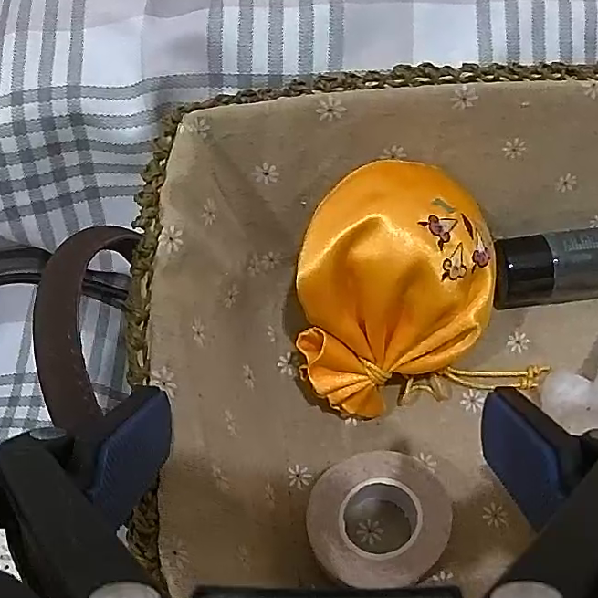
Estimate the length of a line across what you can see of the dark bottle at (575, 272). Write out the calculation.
Real size ≈ 3.0 cm
Opposite edges: (569, 229), (579, 300)
Apparent size = √((579 − 569)² + (300 − 229)²) = 72 px
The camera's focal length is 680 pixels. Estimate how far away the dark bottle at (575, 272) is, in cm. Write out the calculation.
Distance = focal length × real size / apparent size = 680 × 3.0 / 72 = 28.3 cm
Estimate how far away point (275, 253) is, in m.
0.27
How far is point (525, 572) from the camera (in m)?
0.06
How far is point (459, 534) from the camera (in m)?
0.23
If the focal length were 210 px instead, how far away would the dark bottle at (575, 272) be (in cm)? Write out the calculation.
Distance = focal length × real size / apparent size = 210 × 3.0 / 72 = 8.8 cm
